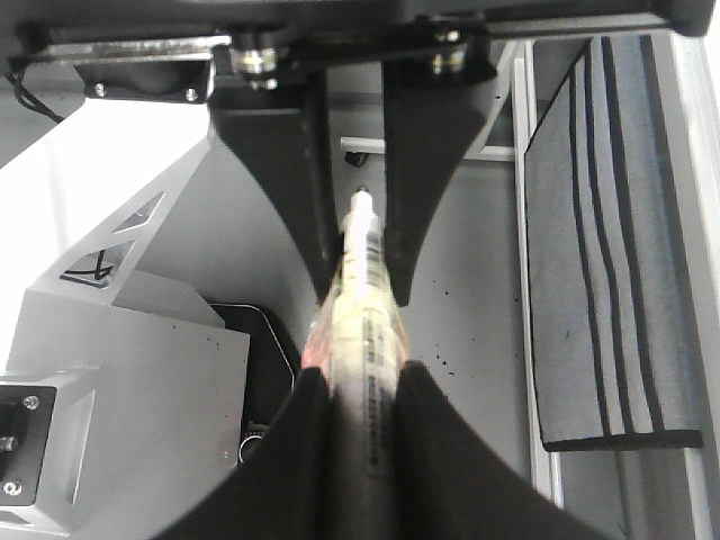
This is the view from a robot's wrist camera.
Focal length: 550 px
Compute the depth of pixel (510,258) in camera coordinates. Measure in cm. Number only. -> 117.1
How far off is pixel (659,104) from whoever took this picture? Measure in cm. Number only. -> 42.9
Is pixel (444,340) more remote from the camera than pixel (278,101)? -> Yes.
Pixel (414,111) vs pixel (224,303), which is nearer the lens? -> pixel (414,111)
Report the depth value at pixel (109,257). Measure in cm. Number only. -> 52.2
